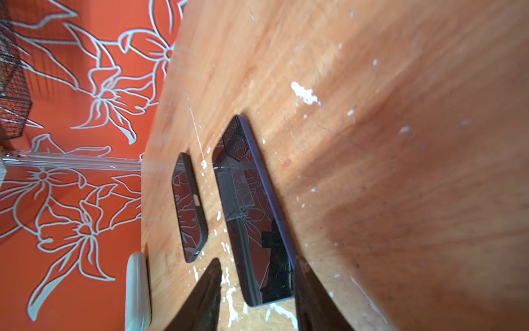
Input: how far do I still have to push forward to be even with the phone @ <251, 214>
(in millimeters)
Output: approximately 56 millimeters
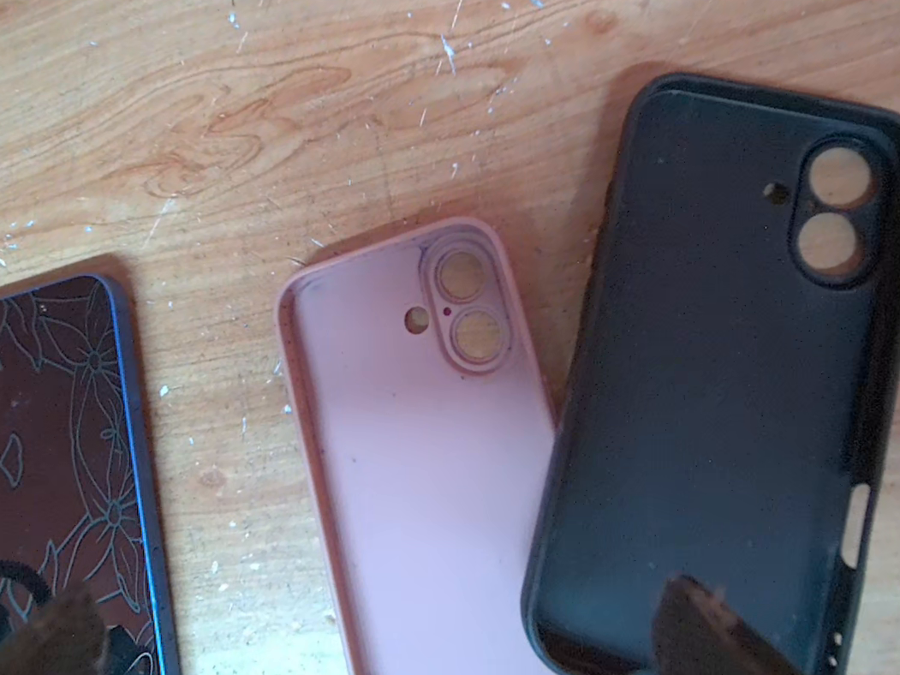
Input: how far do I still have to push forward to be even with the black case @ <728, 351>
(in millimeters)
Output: approximately 71 millimeters
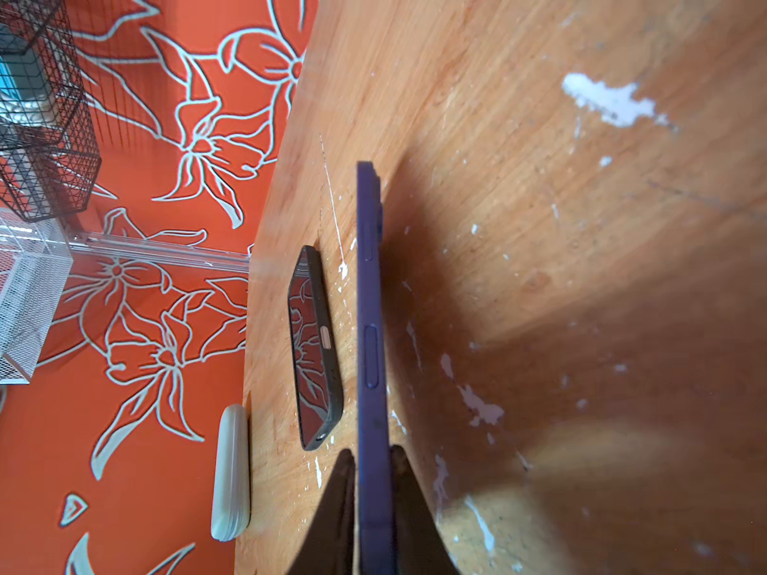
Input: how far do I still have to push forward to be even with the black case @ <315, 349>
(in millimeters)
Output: approximately 132 millimeters
